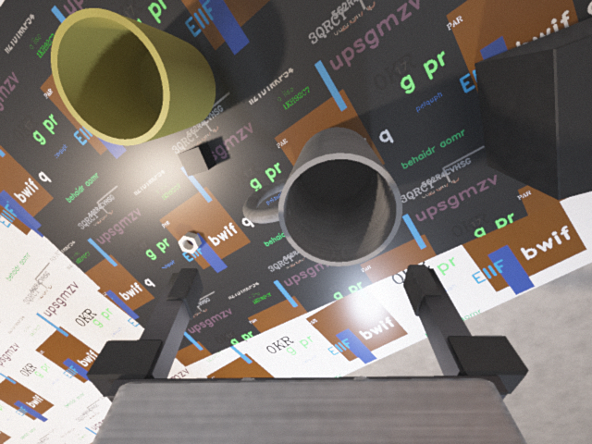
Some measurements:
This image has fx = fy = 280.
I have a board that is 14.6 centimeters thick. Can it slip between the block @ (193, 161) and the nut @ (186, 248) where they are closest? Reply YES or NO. NO.
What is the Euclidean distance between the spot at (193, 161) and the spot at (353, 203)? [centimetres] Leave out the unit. 14.7
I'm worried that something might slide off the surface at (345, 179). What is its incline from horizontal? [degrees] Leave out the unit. 0
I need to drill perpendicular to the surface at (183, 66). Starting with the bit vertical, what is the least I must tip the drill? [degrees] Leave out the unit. 89
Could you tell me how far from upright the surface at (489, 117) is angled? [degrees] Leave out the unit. 0
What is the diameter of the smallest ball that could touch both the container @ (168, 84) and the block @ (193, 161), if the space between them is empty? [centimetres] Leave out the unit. 1.7
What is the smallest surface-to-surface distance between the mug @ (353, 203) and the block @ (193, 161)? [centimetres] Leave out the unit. 5.3
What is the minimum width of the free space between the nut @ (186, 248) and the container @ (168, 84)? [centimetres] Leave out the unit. 10.9
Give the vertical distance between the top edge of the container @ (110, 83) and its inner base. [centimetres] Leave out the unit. 7.9
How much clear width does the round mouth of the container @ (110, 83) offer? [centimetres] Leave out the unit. 6.7
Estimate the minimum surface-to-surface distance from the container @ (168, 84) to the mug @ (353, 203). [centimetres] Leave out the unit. 7.2
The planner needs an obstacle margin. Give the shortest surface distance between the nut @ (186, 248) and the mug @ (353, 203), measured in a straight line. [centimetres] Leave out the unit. 10.6
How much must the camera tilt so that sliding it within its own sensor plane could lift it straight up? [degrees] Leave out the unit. 64
